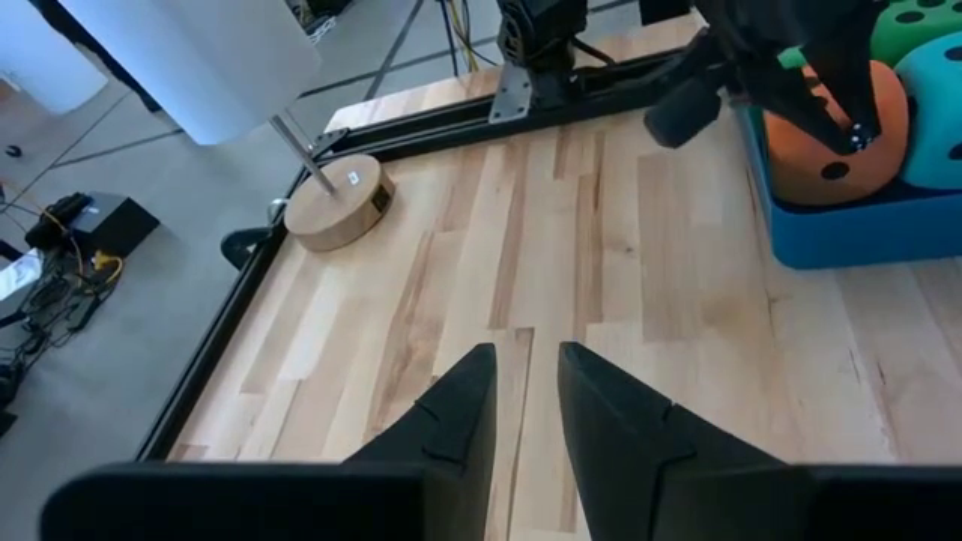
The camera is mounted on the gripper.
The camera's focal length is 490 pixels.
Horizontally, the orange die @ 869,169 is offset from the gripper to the right.
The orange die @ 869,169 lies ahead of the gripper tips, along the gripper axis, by 25.3 cm.
